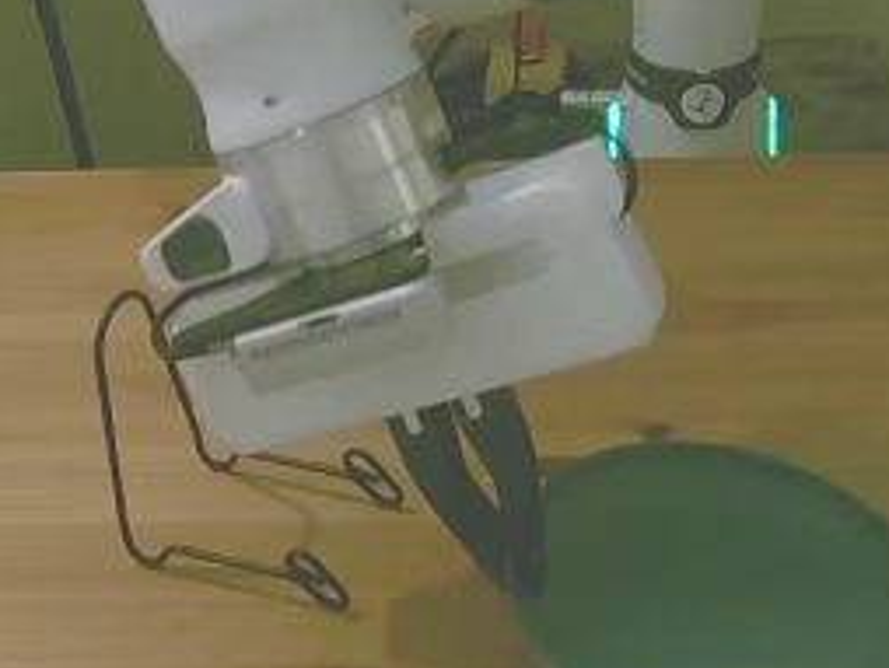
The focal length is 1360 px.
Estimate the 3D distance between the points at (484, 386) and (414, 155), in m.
0.099
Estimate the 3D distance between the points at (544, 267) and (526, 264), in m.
0.007
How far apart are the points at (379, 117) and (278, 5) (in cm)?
5.2
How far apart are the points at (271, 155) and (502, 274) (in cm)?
9.6
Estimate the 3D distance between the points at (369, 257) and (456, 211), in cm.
3.7
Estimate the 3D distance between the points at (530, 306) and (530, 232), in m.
0.028
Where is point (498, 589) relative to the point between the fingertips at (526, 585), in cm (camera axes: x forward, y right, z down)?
-0.9, -1.2, -0.1
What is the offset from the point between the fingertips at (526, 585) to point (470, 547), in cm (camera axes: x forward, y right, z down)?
-1.3, -2.3, -1.9
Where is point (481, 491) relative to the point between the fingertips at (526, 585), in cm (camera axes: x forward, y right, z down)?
-2.4, -1.9, -4.4
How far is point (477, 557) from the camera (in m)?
0.561
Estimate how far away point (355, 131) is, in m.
0.480
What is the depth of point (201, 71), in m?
0.488
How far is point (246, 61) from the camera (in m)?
0.476
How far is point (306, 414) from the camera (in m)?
0.549
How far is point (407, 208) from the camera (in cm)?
49.1
